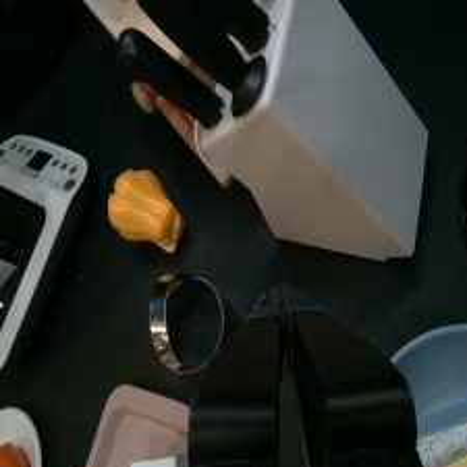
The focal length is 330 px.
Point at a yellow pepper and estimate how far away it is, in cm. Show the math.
Pixel: (140, 208)
Edge pixels: (111, 196), (180, 218)
Size in pixels = √((180 - 111)² + (218 - 196)²) = 72 px
Real size ≈ 6.2 cm
Distance = focal length × real size / size in pixels = 330 × 6.2 / 72 = 28.4 cm
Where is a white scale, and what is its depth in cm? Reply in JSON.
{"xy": [42, 181], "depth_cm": 33.6}
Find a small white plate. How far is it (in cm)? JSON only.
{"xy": [15, 426], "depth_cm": 29.5}
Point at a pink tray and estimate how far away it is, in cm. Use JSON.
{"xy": [135, 424], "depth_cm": 26.0}
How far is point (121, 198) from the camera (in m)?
0.280
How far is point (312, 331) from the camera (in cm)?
10.1
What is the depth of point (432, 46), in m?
0.273
